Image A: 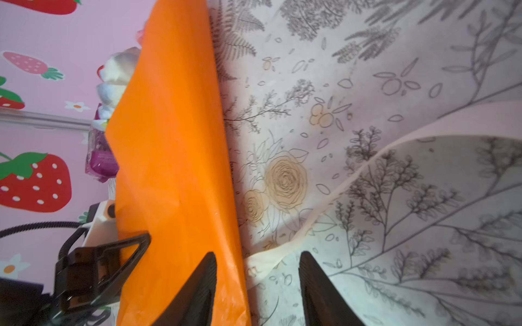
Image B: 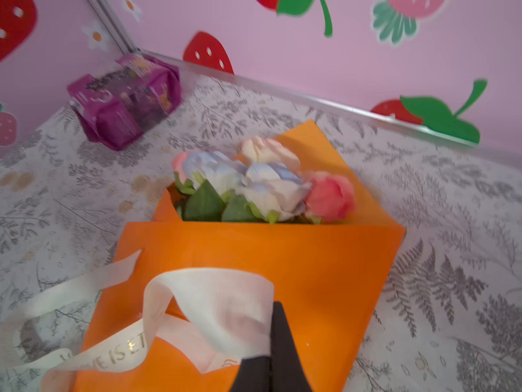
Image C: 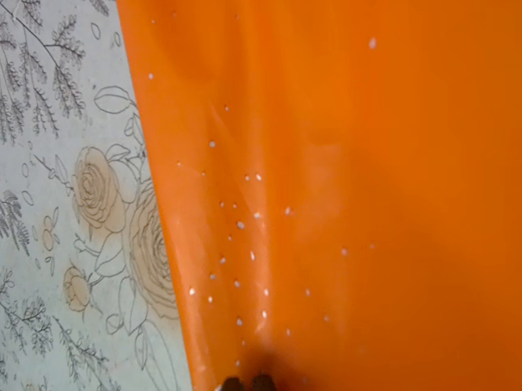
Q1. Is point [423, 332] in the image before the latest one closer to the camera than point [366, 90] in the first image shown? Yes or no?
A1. no

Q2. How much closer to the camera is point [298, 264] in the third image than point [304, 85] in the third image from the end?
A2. 4.2 centimetres

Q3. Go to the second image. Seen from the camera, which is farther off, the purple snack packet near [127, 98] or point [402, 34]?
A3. the purple snack packet near [127, 98]

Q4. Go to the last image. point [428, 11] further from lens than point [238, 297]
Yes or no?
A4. no

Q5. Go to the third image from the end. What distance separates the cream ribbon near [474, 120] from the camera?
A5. 7.7 centimetres

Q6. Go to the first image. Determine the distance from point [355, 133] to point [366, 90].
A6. 2.3 centimetres

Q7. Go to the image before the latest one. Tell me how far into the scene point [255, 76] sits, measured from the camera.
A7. 43.9 centimetres

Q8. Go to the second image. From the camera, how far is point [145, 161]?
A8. 37.5 centimetres

